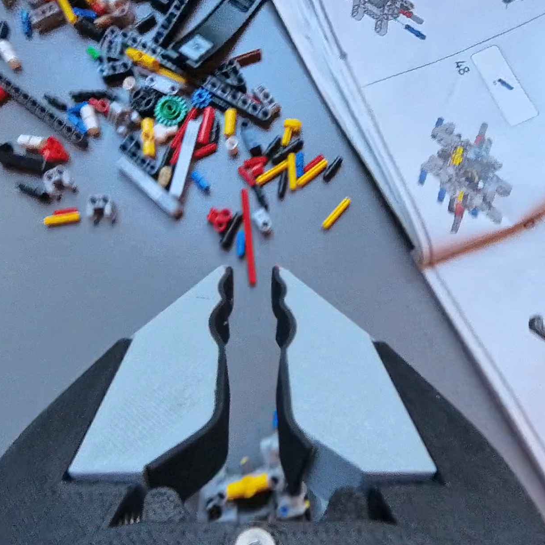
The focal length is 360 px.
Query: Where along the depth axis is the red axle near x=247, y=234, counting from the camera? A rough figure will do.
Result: 24 centimetres
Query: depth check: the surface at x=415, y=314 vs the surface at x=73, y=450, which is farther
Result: the surface at x=415, y=314
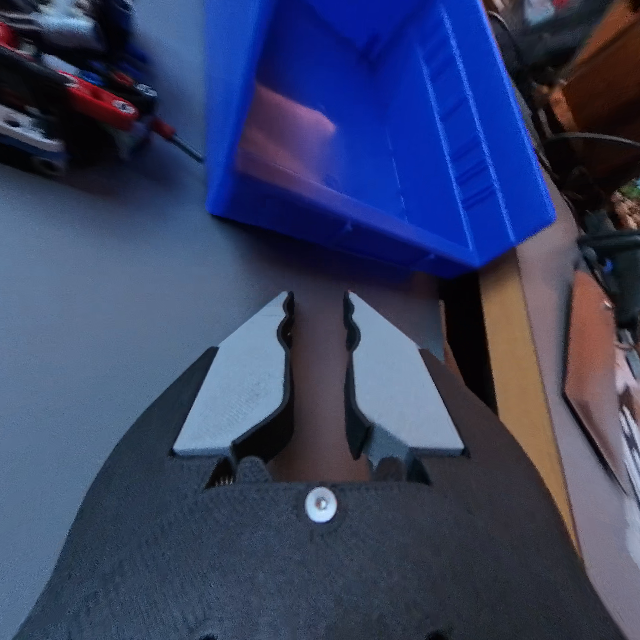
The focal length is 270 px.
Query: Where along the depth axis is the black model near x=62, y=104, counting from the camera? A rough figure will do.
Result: 9 centimetres
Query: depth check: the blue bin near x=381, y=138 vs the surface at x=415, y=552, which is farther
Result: the blue bin near x=381, y=138
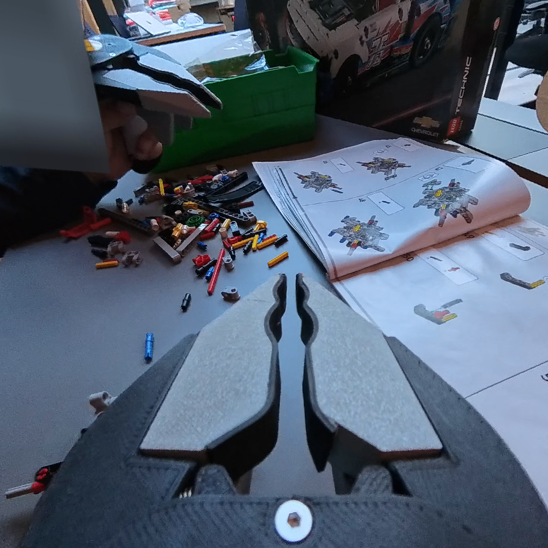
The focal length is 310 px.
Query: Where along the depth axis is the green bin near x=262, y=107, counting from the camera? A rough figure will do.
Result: 49 centimetres
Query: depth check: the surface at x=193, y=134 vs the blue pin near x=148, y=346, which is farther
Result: the surface at x=193, y=134
